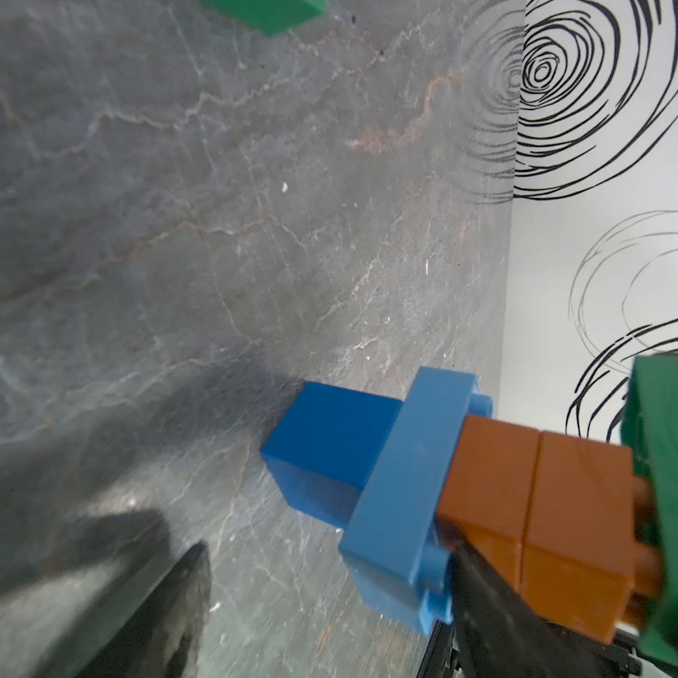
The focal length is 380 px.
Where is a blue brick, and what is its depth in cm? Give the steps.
Position in the image: (321, 450)
Edges: (294, 508), (349, 390)
Span in pixels = sqrt((349 - 294)**2 + (508 - 390)**2) = 130 px
Actual span ~ 4.3 cm
Depth = focal length * actual span / span in pixels = 380 * 4.3 / 130 = 12.6 cm
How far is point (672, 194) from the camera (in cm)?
46.2
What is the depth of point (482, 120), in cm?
32.8
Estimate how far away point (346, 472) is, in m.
0.112
